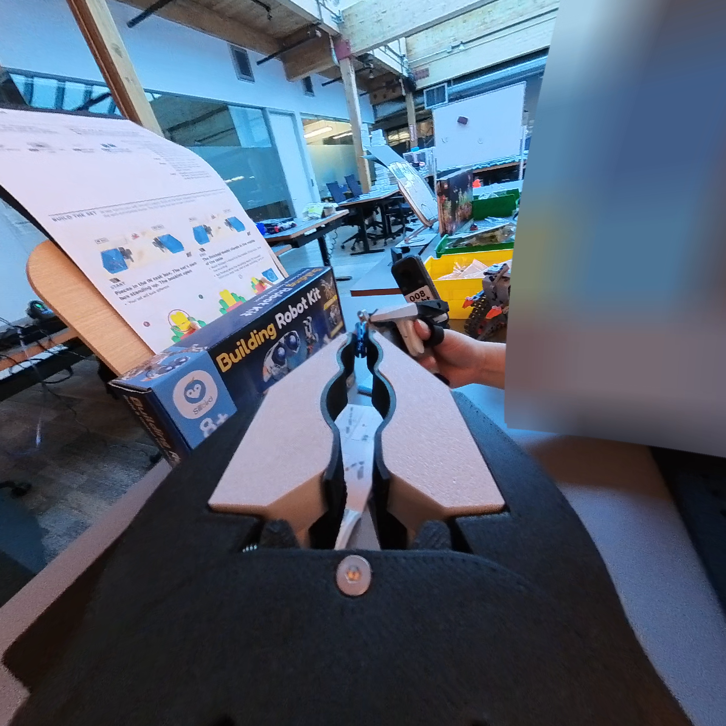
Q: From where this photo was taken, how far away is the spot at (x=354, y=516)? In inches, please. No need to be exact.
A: Its depth is about 14 in.
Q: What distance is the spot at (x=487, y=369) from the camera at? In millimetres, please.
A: Close to 391 mm.
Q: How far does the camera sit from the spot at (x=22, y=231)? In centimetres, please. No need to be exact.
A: Close to 322 cm.
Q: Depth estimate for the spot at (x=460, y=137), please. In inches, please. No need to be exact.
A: It's about 132 in away.
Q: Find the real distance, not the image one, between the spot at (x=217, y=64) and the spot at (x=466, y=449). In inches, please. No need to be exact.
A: Just about 262 in.
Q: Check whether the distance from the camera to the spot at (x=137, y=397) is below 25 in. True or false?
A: True
